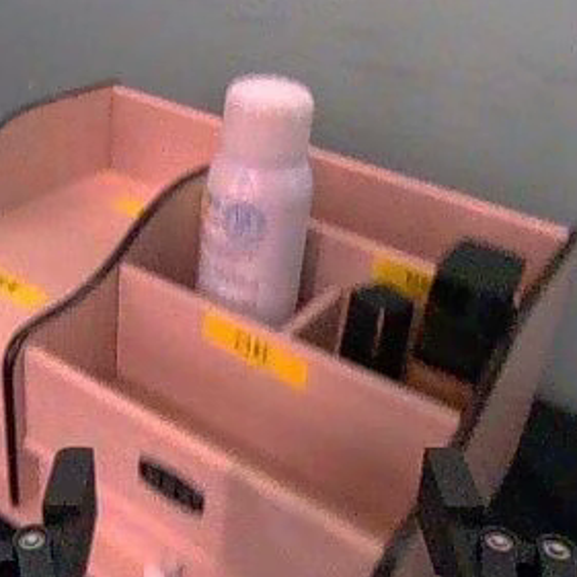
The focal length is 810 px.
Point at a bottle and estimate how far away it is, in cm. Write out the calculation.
Position in the image: (259, 175)
Opposite edges: (241, 310), (276, 77)
Span in the image = sqrt((276 - 241)^2 + (310 - 77)^2) = 236 px
Actual span ≈ 9.7 cm
Depth = focal length * actual span / span in the image = 810 * 9.7 / 236 = 33.3 cm
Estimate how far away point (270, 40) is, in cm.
51.0
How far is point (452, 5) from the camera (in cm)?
43.2
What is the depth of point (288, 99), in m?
0.310
